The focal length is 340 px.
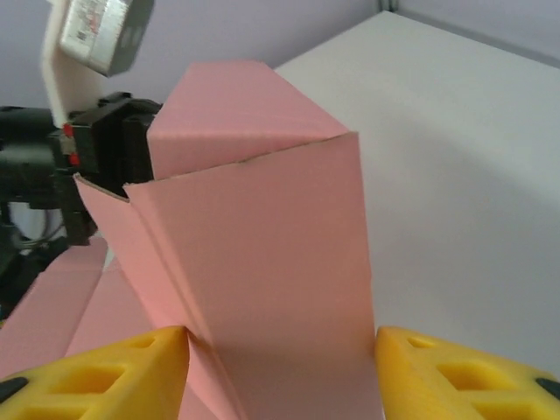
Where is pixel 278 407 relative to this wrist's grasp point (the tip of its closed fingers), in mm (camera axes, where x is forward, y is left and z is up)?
(2, 2, -20)

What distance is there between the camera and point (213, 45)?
25.45 inches

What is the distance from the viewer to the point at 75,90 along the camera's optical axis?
0.183m

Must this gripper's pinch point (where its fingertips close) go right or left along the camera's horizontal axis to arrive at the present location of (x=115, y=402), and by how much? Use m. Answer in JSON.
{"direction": "left", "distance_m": 0.029}

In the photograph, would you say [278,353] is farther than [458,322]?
No

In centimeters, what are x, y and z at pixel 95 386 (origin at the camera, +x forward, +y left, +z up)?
(7.1, 3.9, -3.7)

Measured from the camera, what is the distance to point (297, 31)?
690 mm

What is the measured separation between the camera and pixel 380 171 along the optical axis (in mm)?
423

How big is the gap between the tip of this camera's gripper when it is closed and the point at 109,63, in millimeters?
159

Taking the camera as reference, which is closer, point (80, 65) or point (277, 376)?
point (277, 376)

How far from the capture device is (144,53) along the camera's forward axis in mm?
608

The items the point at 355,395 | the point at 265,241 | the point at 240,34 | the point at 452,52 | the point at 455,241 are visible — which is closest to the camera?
the point at 265,241

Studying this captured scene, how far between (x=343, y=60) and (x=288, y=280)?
617 mm

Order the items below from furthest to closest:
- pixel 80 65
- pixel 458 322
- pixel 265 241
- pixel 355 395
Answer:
pixel 458 322, pixel 80 65, pixel 355 395, pixel 265 241

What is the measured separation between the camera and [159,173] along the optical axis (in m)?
0.072

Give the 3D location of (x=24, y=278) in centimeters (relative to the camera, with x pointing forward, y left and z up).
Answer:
(42.3, 32.1, -8.7)

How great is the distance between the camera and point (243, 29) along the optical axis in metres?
0.648

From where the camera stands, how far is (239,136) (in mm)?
70

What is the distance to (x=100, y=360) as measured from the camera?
71mm

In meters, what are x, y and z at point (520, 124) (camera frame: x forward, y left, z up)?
(0.403, -0.284, 0.101)

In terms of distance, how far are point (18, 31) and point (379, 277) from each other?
636mm

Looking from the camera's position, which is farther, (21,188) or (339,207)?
(21,188)

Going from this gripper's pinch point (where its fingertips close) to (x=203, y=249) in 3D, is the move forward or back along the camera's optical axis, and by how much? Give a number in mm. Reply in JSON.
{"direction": "back", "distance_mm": 20}

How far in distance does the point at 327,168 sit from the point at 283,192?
0.035 feet

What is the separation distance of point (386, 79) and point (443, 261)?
334 millimetres

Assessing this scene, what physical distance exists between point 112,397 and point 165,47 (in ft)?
2.202

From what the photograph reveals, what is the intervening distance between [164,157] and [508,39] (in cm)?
63.3
